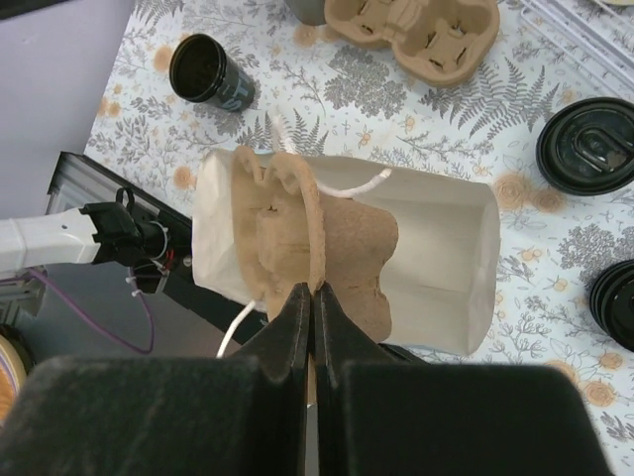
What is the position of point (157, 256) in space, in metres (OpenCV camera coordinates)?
(-0.269, 0.023, 0.651)

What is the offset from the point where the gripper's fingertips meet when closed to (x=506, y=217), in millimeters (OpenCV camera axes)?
(228, -49, 315)

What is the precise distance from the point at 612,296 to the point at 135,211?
0.700 meters

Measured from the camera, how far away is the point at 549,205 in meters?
0.447

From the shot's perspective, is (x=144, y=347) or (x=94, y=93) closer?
(x=144, y=347)

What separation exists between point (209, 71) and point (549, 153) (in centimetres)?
46.3

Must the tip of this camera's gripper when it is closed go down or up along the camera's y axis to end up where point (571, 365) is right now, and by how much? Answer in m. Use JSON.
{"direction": "down", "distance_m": 0.120}

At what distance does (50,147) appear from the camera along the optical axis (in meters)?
0.755

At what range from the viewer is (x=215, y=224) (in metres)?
0.293

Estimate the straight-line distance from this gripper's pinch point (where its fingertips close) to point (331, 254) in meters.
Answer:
0.016

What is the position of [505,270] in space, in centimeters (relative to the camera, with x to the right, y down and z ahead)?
(22.6, 3.3, 46.4)

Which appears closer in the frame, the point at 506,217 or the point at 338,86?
the point at 506,217

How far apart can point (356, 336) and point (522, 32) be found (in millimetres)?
515

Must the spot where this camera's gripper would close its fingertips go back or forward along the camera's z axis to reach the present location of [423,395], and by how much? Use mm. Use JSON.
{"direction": "back", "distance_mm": 117}

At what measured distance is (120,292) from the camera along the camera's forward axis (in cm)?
72.0

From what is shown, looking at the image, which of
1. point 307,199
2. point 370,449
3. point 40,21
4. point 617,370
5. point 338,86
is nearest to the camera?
point 370,449

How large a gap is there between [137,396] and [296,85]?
0.601 m

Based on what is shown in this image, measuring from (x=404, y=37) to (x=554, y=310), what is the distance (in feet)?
1.203

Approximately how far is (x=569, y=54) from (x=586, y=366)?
0.354m

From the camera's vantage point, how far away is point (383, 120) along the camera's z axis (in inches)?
20.70

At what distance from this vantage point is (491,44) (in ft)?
1.403

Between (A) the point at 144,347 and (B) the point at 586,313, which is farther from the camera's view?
(A) the point at 144,347

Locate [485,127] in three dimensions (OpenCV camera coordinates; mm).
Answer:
(207, -141, 475)

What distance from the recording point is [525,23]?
1.505ft

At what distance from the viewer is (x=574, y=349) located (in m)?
0.435

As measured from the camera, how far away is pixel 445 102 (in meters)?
0.494

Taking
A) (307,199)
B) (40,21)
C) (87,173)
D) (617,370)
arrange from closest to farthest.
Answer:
1. (307,199)
2. (617,370)
3. (40,21)
4. (87,173)
